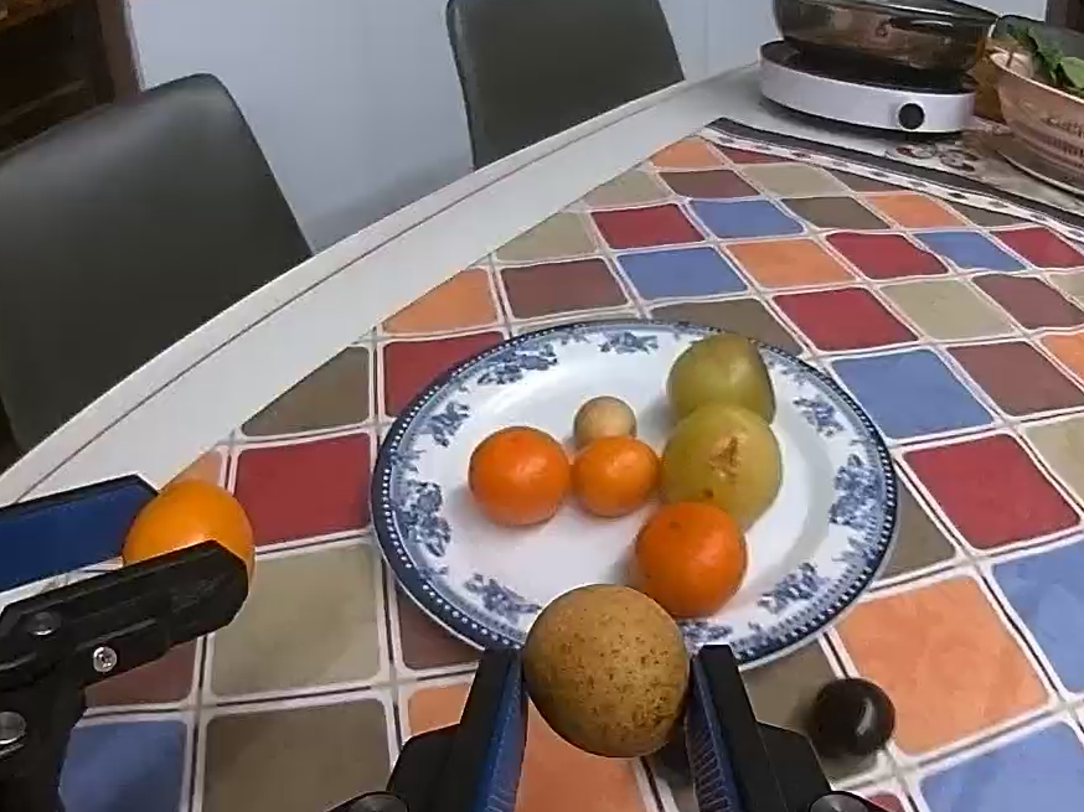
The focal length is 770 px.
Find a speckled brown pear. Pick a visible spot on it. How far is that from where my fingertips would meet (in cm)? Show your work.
Where the fingertips would meet: at (611, 676), depth ≈ 12.9 cm
Speckled brown pear: at (610, 668), depth ≈ 10.7 cm
Ahead = object depth − fingertip depth = 10.7 − 12.9 = -2.2 cm
Right of the fingertips ≈ 0.0 cm
Down from the fingertips ≈ -0.7 cm
Straight-line distance = √(ahead² + right² + down²) = √((-2.2)² + 0.0² + (-0.7)²) = 2.3 cm
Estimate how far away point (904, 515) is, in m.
0.31
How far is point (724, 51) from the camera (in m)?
1.83
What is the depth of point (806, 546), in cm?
28.8
